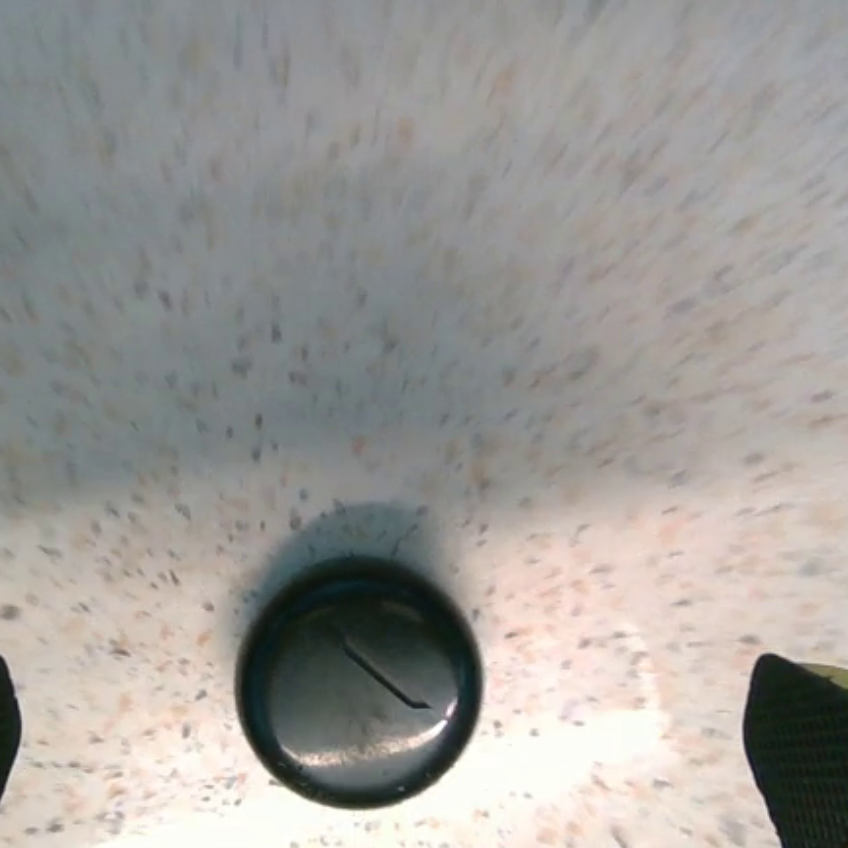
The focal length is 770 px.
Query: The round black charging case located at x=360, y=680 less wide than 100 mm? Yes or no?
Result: yes
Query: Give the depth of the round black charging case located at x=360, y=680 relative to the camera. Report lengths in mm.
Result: 147 mm
